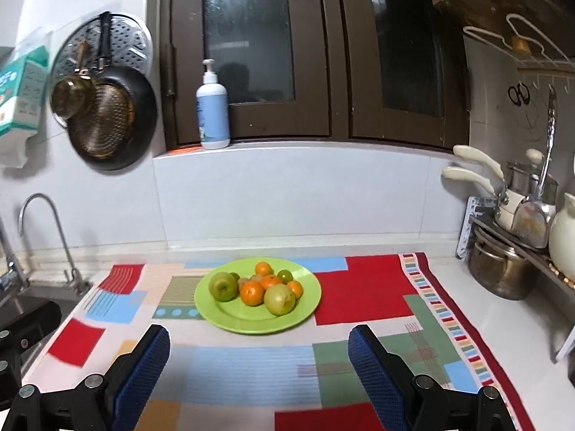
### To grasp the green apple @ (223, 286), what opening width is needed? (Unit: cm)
5.0 centimeters

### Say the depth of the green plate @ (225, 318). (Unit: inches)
15.7 inches

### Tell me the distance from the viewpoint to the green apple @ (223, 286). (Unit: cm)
43.5 centimeters

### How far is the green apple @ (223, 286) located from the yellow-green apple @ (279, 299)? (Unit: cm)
10.1 centimeters

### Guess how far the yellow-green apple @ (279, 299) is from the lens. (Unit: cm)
39.0 centimeters

